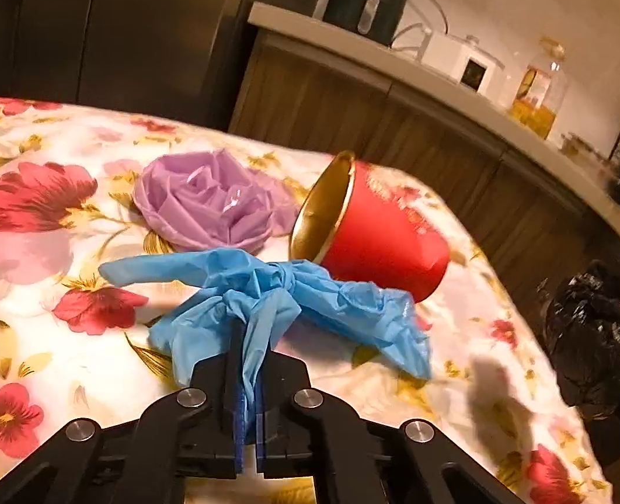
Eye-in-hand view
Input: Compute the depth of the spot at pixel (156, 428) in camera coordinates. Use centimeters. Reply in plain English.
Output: The depth of the spot at pixel (156, 428) is 6.4 cm.
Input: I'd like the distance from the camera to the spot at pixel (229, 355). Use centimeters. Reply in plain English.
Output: Measured from the camera, the spot at pixel (229, 355) is 9.6 cm away.
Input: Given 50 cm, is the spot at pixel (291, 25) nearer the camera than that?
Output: No.
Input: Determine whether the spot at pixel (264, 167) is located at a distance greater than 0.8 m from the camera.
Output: No.
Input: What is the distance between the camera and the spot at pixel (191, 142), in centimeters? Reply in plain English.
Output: The z-distance from the camera to the spot at pixel (191, 142) is 28.6 cm.
